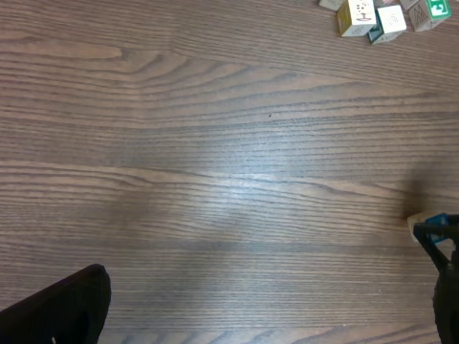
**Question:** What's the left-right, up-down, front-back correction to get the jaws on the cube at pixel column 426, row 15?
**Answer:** 19.0 cm to the right, 7.9 cm up, 34.3 cm forward.

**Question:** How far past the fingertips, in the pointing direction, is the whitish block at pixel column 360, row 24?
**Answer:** 30.9 cm.

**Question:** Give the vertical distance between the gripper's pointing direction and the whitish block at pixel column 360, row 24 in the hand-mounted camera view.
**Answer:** 7.0 cm up.

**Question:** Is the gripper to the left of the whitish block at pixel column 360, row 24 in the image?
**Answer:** Yes.

